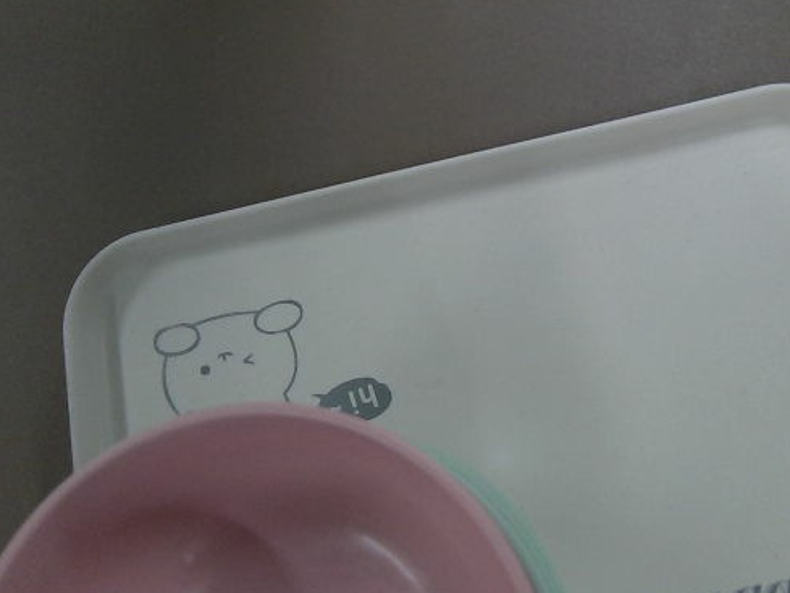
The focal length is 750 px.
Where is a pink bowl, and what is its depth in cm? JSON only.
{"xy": [280, 577], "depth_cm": 21.9}
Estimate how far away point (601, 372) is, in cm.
26.7
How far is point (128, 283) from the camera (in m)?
0.295
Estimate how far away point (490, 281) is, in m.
0.279
